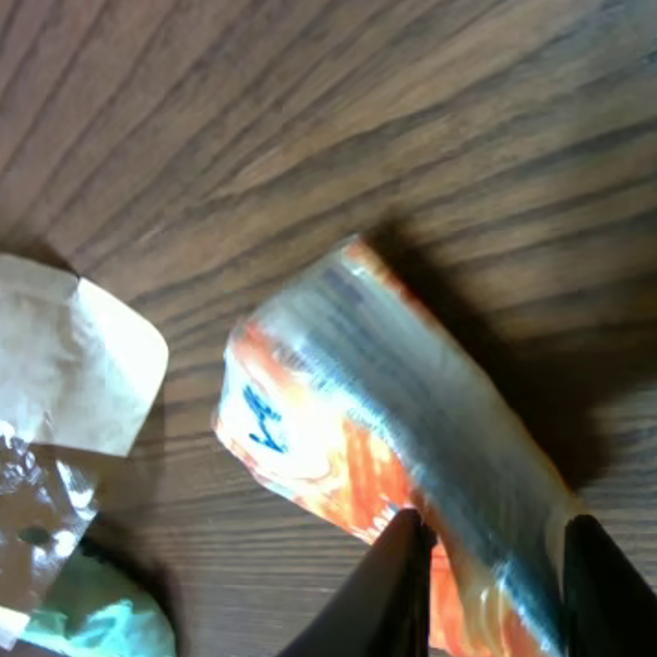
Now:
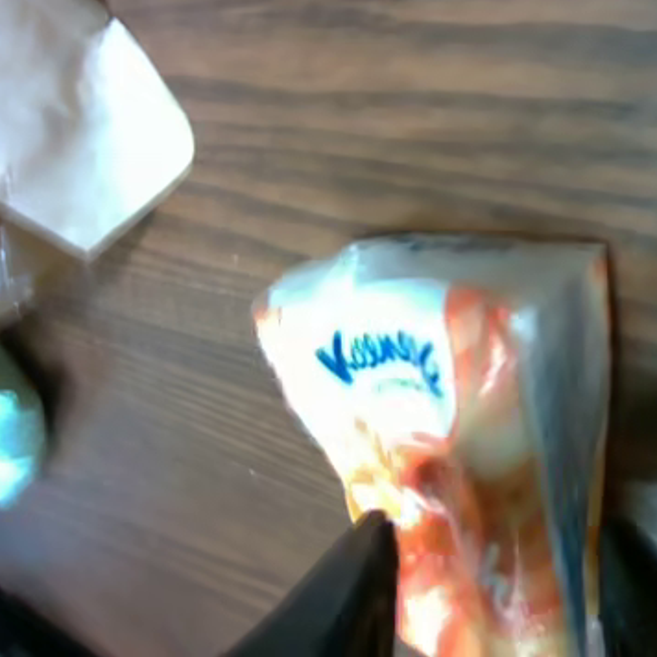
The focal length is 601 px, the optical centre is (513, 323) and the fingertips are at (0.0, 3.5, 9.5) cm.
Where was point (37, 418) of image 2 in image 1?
[159, 618]
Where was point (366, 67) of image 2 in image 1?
[237, 233]
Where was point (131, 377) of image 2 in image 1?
[209, 549]
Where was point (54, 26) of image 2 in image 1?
[41, 300]
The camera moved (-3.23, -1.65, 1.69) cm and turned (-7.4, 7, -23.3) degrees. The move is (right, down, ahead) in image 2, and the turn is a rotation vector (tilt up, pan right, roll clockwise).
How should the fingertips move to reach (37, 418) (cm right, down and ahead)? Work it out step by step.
In image 1: (159, 618)
Lens distortion: small
With the camera's turn undone = (159, 618) rotated by (7.4, -7, 23.3) degrees = (-10, 368)
Disparity in y = 368 - 418 = -50 px
Pixels from centre = 368 - 323 = 45 px
Depth = (focal length * move down - pixels from centre * move ahead) / disparity = (601 * (-1.65) - 45 * 1.69) / (-50) = (-991.65 - 76.05) / (-50) = -1067.7 / (-50) = 21.4 cm
Right of the camera ~ -17.2 cm
Down from the camera ~ 3.4 cm
Offset = (right, down, depth) - fingertips = (-17.2, 3.4, 21.4) - (0.0, 3.5, 9.5) = (-17.2, -0.1, 11.9) cm
Would closing now pinch that exact spot? no
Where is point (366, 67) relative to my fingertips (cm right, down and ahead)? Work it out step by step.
In image 1: (237, 233)
Lens distortion: small
With the camera's turn undone = (237, 233) rotated by (7.4, -7, 23.3) degrees = (213, 15)
Disparity in x = 213 - 366 = -153 px
Pixels from centre = 213 - 513 = -300 px
Depth = (focal length * move right - pixels from centre * move ahead) / disparity = (601 * (-3.23) - (-300) * 1.69) / (-153) = (-1941.23 - (-507)) / (-153) = -1434.23 / (-153) = 9.4 cm
Right of the camera = (x - centre x) * depth / focal length = (366 - 513) * 9.4 / 601 = -2.3 cm
Down from the camera = (y - centre y) * depth / focal length = (67 - 323) * 9.4 / 601 = -4.0 cm
Offset = (right, down, depth) - fingertips = (-2.3, -4.0, 9.4) - (0.0, 3.5, 9.5) = (-2.3, -7.5, -0.1) cm
Would closing now pinch that exact spot? no
